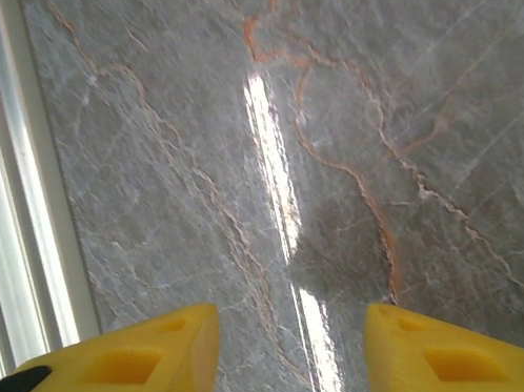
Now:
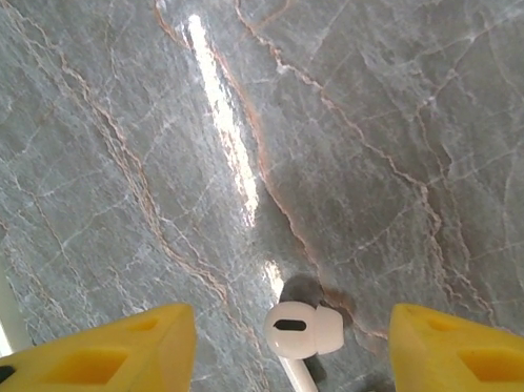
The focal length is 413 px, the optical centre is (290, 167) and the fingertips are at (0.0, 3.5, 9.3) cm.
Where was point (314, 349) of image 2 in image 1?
out of view
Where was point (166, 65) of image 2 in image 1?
[300, 178]
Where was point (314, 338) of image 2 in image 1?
out of view
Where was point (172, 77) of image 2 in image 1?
[304, 189]
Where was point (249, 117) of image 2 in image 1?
[385, 237]
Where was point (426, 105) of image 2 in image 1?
out of view
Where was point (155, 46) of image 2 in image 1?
[290, 159]
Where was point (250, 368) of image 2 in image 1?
out of view
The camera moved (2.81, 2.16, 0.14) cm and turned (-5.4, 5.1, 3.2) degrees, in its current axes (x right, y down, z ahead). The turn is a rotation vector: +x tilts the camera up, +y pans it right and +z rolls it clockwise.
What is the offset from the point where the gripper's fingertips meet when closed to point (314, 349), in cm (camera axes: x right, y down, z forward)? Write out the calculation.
In image 1: out of view, so can't triangulate
Depth by eye ≈ 11.4 cm
Right of the camera = (x - centre x) × depth / focal length = (314 - 290) × 11.4 / 413 = 0.7 cm
Down from the camera = (y - centre y) × depth / focal length = (349 - 167) × 11.4 / 413 = 5.0 cm
From the fingertips = (right, down, depth) - fingertips = (0.7, 5.0, 11.4) - (0.0, 3.5, 9.3) = (0.7, 1.5, 2.1) cm
Would closing now pinch that exact spot? no
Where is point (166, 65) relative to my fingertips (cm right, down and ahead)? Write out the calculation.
In image 1: (300, 178)
Lens distortion: small
Corrected for the turn = (300, 178) rotated by (5.4, -5.1, -3.2) degrees = (263, 139)
Parallax in x = 263 - 166 = 97 px
Pixels from centre = 263 - 290 = -27 px
Depth = (focal length × move right - pixels from centre × move ahead) / parallax = (413 × 2.81 - (-27) × 0.14) / 97 = (1160.53 - (-3.78)) / 97 = 1164.31 / 97 = 12.0 cm
Right of the camera = (x - centre x) × depth / focal length = (166 - 290) × 12.0 / 413 = -3.6 cm
Down from the camera = (y - centre y) × depth / focal length = (65 - 167) × 12.0 / 413 = -3.0 cm
From the fingertips = (right, down, depth) - fingertips = (-3.6, -3.0, 12.0) - (0.0, 3.5, 9.3) = (-3.6, -6.5, 2.7) cm
Would closing now pinch that exact spot? no
